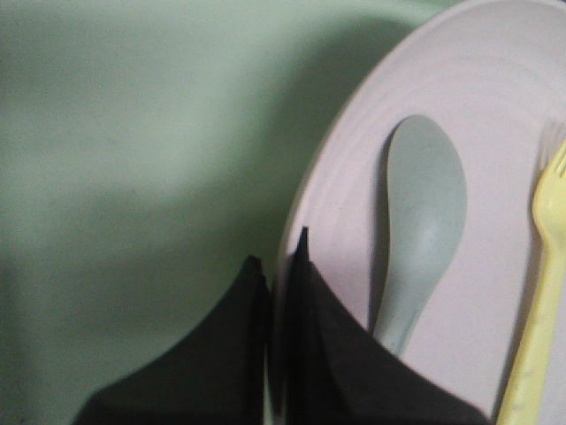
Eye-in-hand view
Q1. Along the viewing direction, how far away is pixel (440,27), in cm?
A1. Depth: 14.9 centimeters.

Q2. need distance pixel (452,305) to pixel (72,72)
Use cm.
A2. That's roughly 17.2 centimeters.

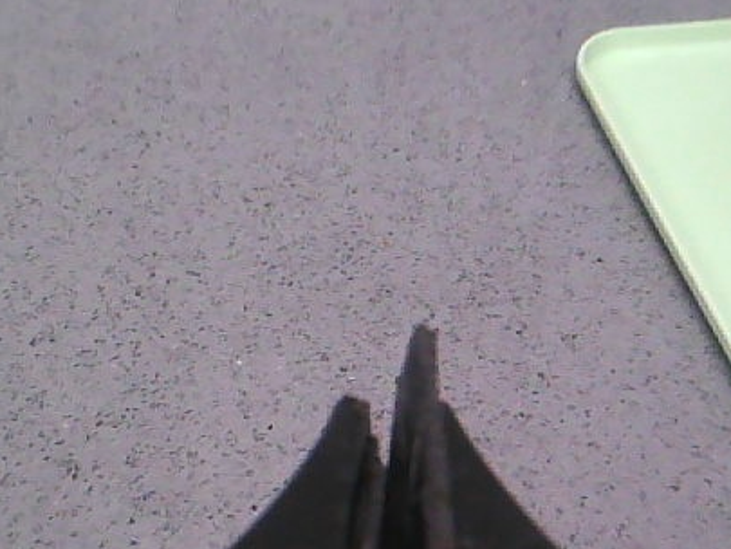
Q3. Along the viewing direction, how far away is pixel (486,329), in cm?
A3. Depth: 36.2 centimeters.

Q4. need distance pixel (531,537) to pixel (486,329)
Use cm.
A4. That's roughly 28.0 centimeters.

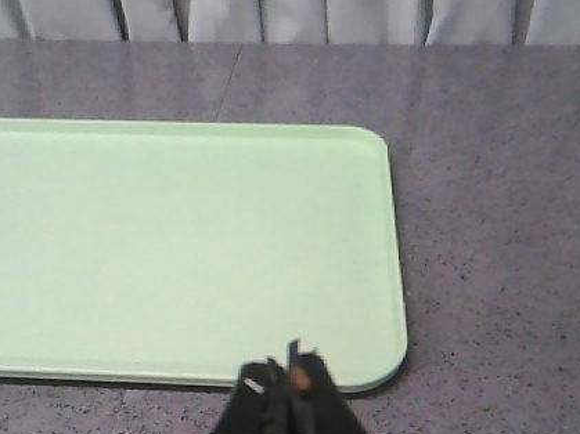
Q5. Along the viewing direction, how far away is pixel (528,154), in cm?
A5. Depth: 54.3 centimeters.

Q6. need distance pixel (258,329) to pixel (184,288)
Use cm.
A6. That's roughly 5.7 centimeters.

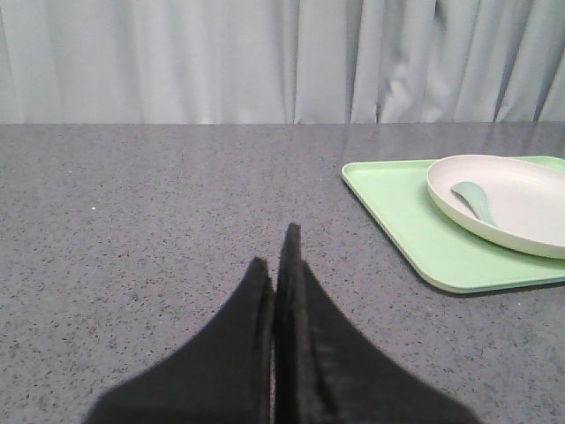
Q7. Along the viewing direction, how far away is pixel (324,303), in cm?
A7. Depth: 9.4 centimeters.

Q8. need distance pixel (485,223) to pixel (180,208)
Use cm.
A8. That's roughly 32.6 centimeters.

